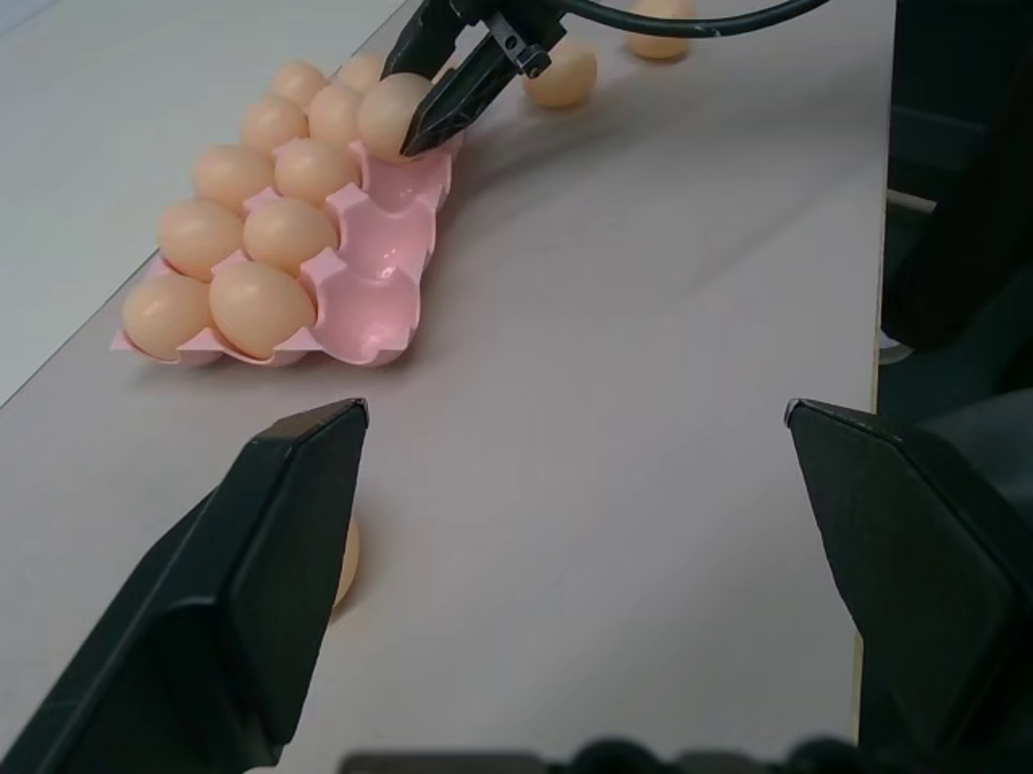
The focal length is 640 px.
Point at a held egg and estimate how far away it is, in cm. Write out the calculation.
Position in the image: (394, 113)
Endpoints: (370, 152), (403, 75)
Size in pixels = sqrt((403 - 370)**2 + (152 - 75)**2) = 84 px
Physical size ~ 4.4 cm
Depth = focal length * physical size / size in pixels = 640 * 4.4 / 84 = 33.5 cm
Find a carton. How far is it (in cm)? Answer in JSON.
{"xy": [373, 258], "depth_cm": 31.1}
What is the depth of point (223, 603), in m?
0.059
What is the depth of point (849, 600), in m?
0.088
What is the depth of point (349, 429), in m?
0.092
